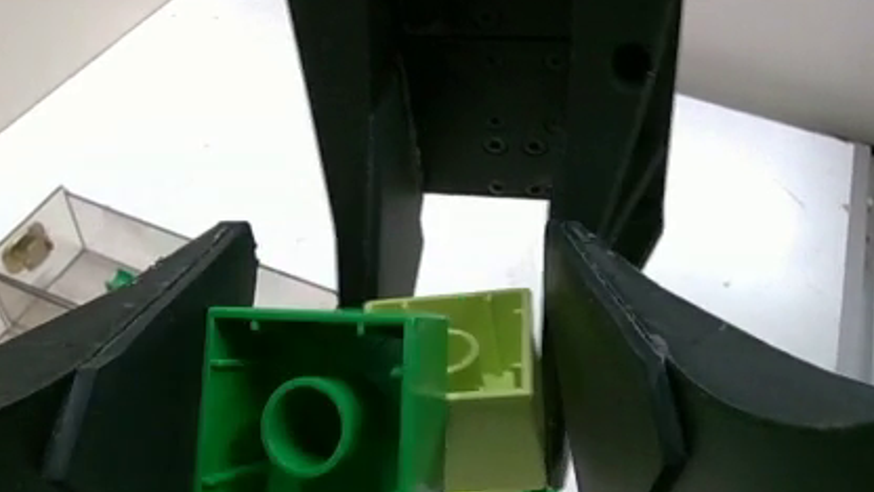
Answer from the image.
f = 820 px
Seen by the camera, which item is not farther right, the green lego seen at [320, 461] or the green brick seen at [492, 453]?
the green lego

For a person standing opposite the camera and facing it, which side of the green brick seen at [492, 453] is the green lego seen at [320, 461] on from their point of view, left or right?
right

